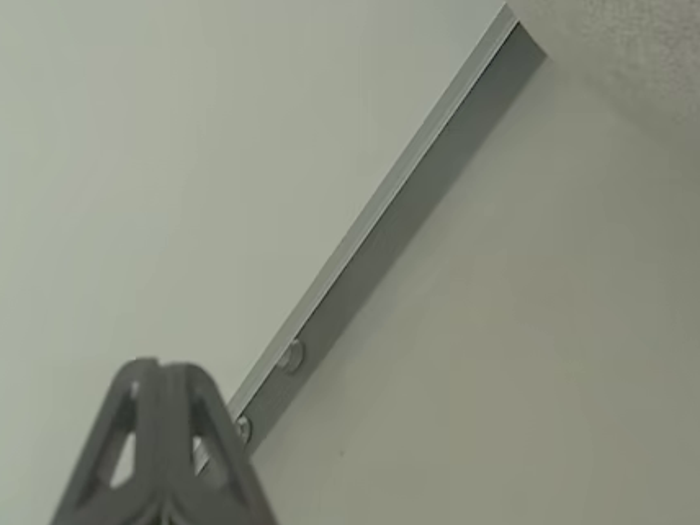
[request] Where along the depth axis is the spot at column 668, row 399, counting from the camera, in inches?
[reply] Approximately 22.4 in.
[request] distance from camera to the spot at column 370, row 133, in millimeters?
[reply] It's 716 mm away.
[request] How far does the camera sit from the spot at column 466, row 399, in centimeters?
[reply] Maybe 69.2 cm.
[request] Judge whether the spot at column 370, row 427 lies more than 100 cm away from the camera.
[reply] no
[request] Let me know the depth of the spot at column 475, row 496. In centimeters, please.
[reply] About 64.9 cm.
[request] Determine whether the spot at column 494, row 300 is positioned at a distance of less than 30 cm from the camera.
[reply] no
